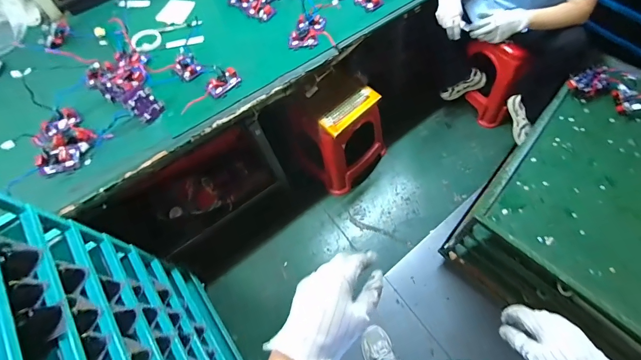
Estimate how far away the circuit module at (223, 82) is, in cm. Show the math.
Opposite edges: (206, 93), (236, 71)
Physical size ≈ 11.4 cm
Apparent size = √((236 − 206)² + (93 − 71)²) = 37 px
Focal length ≈ 330 px
Distance from the camera = focal length × physical size ÷ apparent size = 330 × 11.4 ÷ 37 = 101.7 cm
